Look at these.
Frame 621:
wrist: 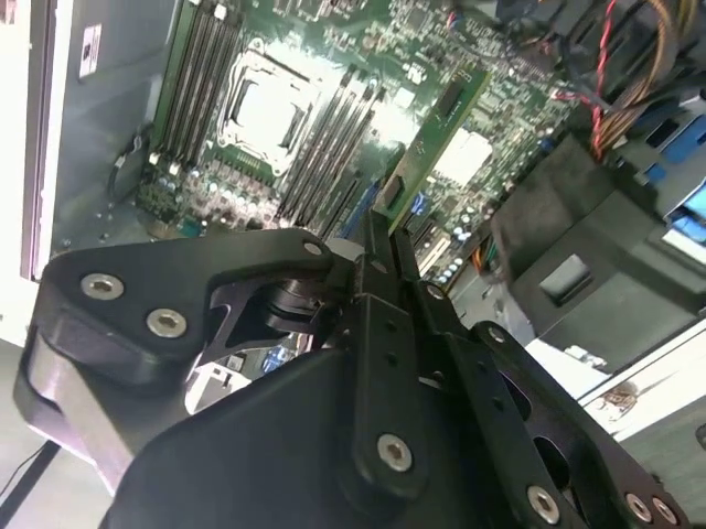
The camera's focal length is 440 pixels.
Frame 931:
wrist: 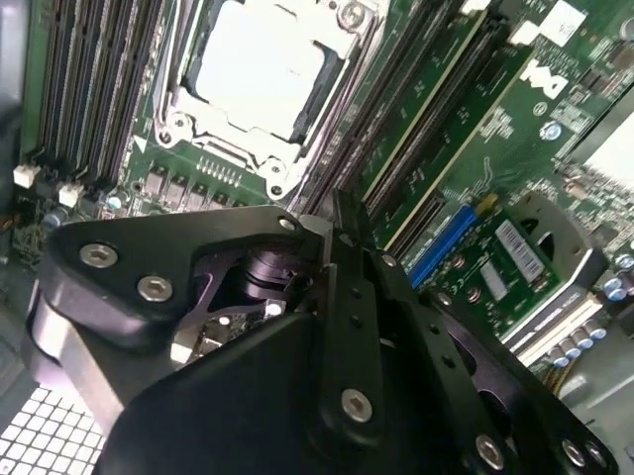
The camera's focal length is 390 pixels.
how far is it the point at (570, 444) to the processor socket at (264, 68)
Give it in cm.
Roughly 15.1 centimetres.
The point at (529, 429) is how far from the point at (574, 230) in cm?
Roughly 7.6 centimetres.
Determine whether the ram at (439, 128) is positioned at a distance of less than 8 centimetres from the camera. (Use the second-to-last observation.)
No.
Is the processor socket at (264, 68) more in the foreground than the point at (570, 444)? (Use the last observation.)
No.
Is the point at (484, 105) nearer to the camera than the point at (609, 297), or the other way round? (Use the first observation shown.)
The point at (609, 297).
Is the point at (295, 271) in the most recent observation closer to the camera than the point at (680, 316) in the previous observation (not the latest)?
Yes.
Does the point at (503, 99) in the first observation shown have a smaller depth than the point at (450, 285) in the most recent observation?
No.
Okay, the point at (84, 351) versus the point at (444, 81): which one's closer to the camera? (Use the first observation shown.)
The point at (84, 351).
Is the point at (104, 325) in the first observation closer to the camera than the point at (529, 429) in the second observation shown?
Yes.
